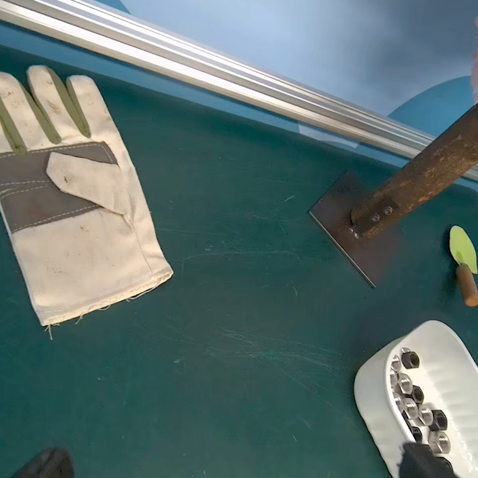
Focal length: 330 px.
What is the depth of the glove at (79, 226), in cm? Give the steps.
Physical size: about 22.2 cm
Opposite edges: (30, 93), (108, 304)
Size in the image = sqrt((108 - 30)^2 + (304 - 93)^2) = 225 px
Distance from the camera = focal length * physical size / size in the image = 330 * 22.2 / 225 = 32.6 cm
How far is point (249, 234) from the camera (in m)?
0.405
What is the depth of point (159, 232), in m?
0.354
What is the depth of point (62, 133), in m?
0.340
